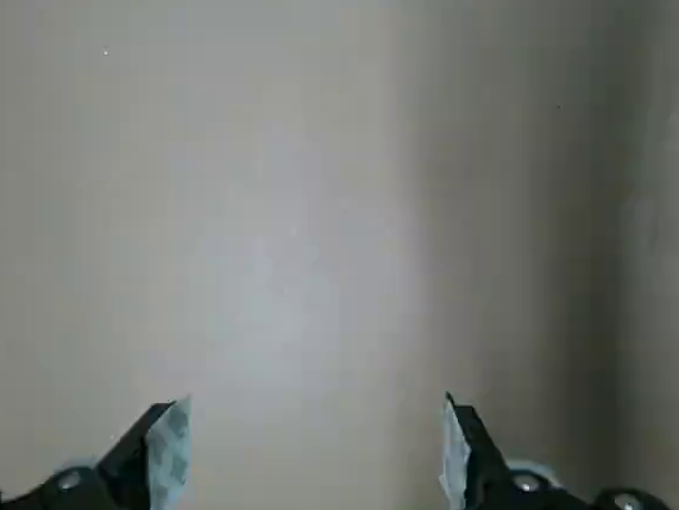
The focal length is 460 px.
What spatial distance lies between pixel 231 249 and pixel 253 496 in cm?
36.1

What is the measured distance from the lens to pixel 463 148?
562 mm

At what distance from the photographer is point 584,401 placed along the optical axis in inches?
23.80

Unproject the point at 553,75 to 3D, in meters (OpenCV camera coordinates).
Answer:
(0.252, -0.212, 0.542)

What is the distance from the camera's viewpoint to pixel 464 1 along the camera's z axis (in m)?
0.54

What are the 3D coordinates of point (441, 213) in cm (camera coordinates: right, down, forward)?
(12.7, -5.2, 57.6)

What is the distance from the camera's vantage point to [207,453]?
0.65 meters

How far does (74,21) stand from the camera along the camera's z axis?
563 millimetres

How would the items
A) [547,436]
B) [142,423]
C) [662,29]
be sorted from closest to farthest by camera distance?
[142,423], [662,29], [547,436]

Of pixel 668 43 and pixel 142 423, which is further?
pixel 668 43

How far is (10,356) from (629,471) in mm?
870

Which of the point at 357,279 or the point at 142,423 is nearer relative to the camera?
the point at 142,423

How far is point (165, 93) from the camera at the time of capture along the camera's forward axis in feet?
1.87

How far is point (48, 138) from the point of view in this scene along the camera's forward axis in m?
0.59

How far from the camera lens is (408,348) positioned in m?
0.61

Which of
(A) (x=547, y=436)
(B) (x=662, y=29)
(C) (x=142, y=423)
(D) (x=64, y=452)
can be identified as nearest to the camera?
(C) (x=142, y=423)

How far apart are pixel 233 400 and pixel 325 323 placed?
17.0 centimetres

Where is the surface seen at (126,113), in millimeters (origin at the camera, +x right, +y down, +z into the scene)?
(-266, -177, 578)

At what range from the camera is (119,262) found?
0.61m

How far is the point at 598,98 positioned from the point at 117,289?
2.138ft

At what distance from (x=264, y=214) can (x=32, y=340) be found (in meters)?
0.37

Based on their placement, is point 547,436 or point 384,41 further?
point 547,436

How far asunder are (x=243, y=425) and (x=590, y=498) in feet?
1.61
